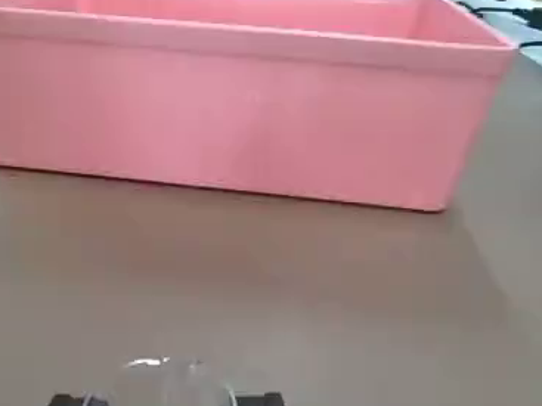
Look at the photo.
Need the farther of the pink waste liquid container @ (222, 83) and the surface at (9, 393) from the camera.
pink waste liquid container @ (222, 83)
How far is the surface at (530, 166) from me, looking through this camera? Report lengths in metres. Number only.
0.453
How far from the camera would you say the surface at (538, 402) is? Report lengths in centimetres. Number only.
23.0
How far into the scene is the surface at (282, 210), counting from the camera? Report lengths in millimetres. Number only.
348
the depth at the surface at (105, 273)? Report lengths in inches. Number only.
10.6
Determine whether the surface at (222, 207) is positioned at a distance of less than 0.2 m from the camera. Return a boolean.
False
